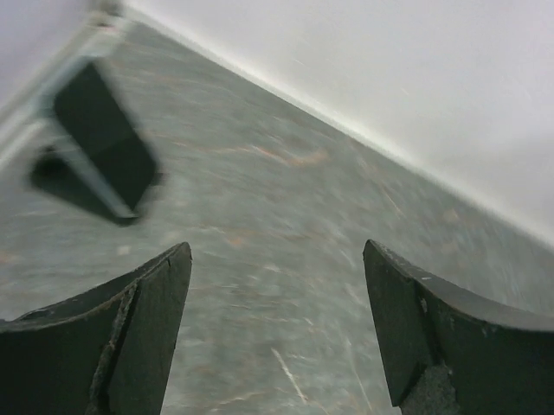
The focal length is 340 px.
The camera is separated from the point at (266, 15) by 48 cm.
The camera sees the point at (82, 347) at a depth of 7 cm.
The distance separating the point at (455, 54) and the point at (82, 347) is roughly 54 cm.
